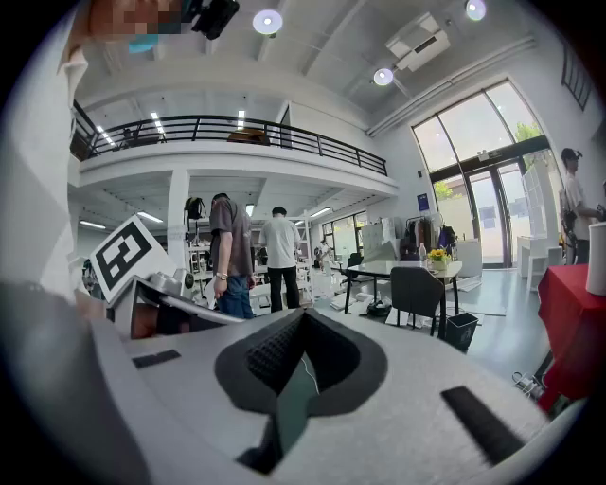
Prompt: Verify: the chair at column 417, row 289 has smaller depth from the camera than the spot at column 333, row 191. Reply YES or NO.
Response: YES

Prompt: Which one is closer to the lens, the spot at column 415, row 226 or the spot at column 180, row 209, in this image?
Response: The closer one is the spot at column 180, row 209.

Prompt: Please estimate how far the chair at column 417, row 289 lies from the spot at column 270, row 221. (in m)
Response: 1.77 meters

